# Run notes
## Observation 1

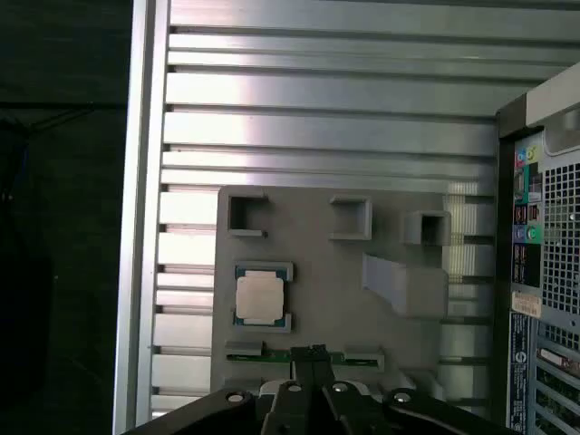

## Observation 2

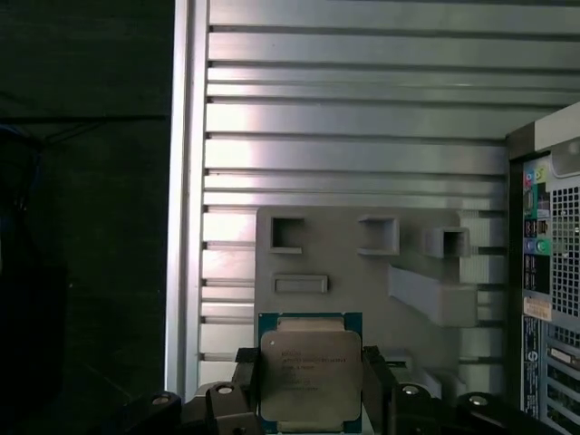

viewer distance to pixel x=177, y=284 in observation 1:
14 inches
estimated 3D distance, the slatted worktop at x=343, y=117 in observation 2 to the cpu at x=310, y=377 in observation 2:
12 inches
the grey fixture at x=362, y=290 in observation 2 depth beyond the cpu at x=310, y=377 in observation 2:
9 inches
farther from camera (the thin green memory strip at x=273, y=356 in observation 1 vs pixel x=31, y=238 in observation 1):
Pixel x=31, y=238 in observation 1
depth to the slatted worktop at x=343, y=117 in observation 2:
15 inches
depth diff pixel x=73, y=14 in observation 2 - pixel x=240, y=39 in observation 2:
34 inches
